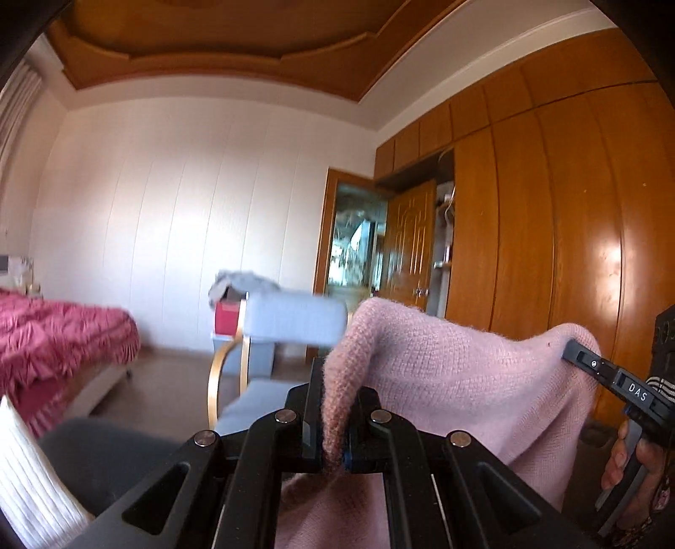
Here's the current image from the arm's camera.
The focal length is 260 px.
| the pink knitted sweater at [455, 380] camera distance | 0.11 meters |
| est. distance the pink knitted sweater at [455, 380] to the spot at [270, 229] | 2.60 meters |
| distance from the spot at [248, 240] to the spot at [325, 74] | 1.88 meters |
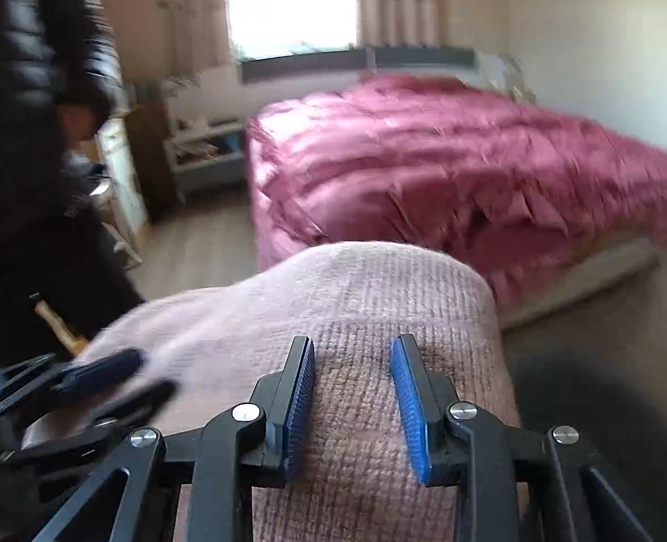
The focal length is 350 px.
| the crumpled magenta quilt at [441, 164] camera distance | 0.65 meters |
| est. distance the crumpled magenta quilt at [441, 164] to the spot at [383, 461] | 0.66 meters |
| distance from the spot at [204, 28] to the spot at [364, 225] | 2.21 meters |
